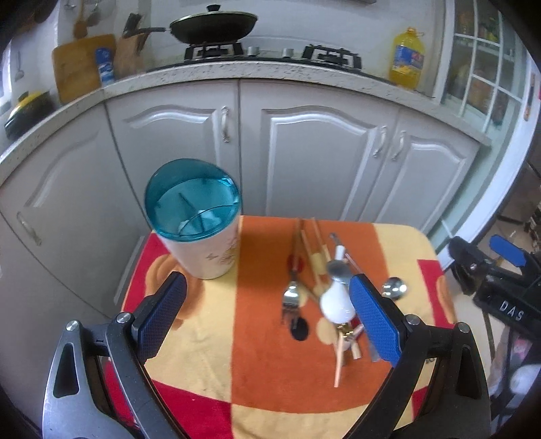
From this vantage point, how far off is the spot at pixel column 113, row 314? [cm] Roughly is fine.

approximately 57cm

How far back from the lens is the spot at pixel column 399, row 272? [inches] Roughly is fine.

approximately 12in

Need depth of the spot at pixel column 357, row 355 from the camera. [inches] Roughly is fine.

approximately 9in

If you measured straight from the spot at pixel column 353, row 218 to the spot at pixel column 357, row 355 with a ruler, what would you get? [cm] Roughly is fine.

approximately 62cm

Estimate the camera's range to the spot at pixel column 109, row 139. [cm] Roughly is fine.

approximately 51cm

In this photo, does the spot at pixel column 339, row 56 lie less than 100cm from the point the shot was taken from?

yep

